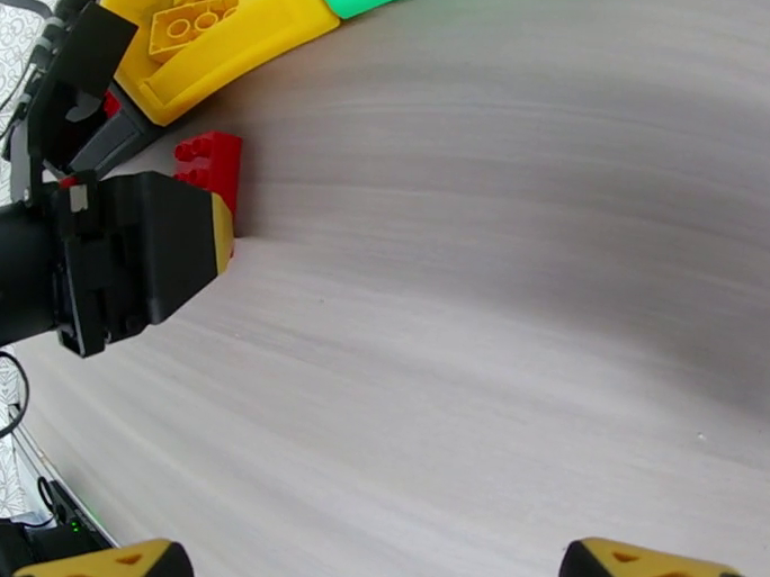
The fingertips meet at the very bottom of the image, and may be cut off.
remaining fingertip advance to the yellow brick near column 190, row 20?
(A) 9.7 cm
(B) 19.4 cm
B
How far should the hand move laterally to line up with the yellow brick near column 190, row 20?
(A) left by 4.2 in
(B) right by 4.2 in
A
